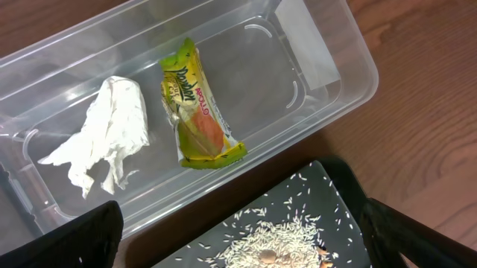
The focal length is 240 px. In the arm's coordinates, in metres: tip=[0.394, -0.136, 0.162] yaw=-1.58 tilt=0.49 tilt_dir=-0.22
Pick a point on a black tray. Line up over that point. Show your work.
Black tray: pixel (328, 201)
Going straight down, the gripper lands at: (219, 173)
Offset right in the picture ~ 0.122 m
Offset up in the picture ~ -0.033 m
Picture right, in the arm's axes = (cos(yaw), sin(yaw)) = (cos(-1.58), sin(-1.58)) = (-0.009, -1.000)
Picture up, in the arm's axes = (-sin(yaw), cos(yaw)) = (1.000, -0.009)
Move = offset right * picture right + offset up * picture up = 0.122 * (-0.009, -1.000) + (-0.033) * (1.000, -0.009) = (-0.034, -0.122) m
New position = tip + move = (0.394, -0.136) + (-0.034, -0.122) = (0.360, -0.258) m
Length of the move = sqrt((-0.034)**2 + (-0.122)**2) = 0.127 m
Already lined up (within 0.02 m)? 0.127 >= 0.02, so no
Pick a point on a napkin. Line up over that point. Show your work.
Napkin: pixel (104, 138)
Going straight down, the gripper lands at: (219, 173)
Offset right in the picture ~ -0.105 m
Offset up in the picture ~ 0.035 m
Picture right, in the arm's axes = (cos(yaw), sin(yaw)) = (cos(-1.58), sin(-1.58)) = (-0.009, -1.000)
Picture up, in the arm's axes = (-sin(yaw), cos(yaw)) = (1.000, -0.009)
Move = offset right * picture right + offset up * picture up = -0.105 * (-0.009, -1.000) + 0.035 * (1.000, -0.009) = (0.036, 0.105) m
New position = tip + move = (0.394, -0.136) + (0.036, 0.105) = (0.430, -0.031) m
Length of the move = sqrt(0.036**2 + 0.105**2) = 0.111 m
Already lined up (within 0.02 m)? 0.111 >= 0.02, so no
